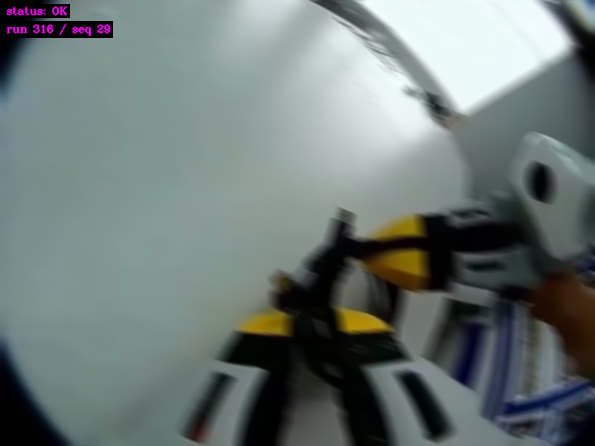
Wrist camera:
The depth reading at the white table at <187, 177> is twelve centimetres.
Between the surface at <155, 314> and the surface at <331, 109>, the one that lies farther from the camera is the surface at <331, 109>.
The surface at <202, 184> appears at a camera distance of twelve centimetres.
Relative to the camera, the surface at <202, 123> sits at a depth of thirteen centimetres.
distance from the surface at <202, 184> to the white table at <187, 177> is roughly one centimetre
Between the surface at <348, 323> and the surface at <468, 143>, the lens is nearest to the surface at <348, 323>.
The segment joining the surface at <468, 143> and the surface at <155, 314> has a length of two hundred five centimetres.
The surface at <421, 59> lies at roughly one hundred twenty-nine centimetres from the camera.
